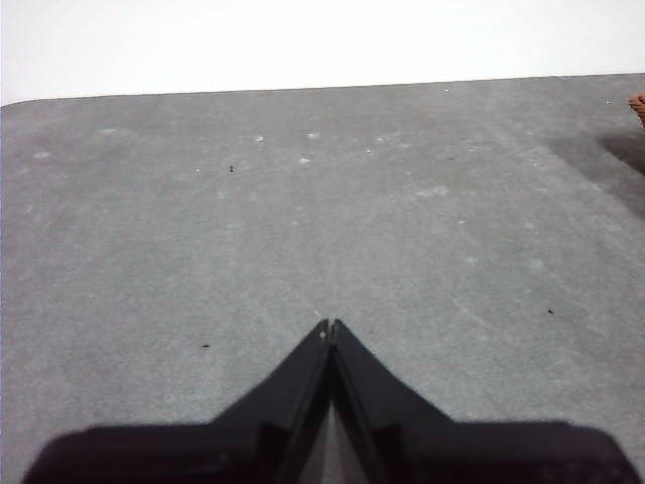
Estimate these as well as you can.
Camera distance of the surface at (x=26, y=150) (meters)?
0.506 meters.

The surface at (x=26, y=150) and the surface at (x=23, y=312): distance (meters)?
0.290 meters.

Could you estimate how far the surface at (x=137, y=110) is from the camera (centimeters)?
61.3 centimeters.

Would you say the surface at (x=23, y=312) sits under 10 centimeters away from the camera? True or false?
False.

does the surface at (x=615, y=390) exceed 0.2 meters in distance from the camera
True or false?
True.

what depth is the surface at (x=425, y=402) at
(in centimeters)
8.6 centimeters.

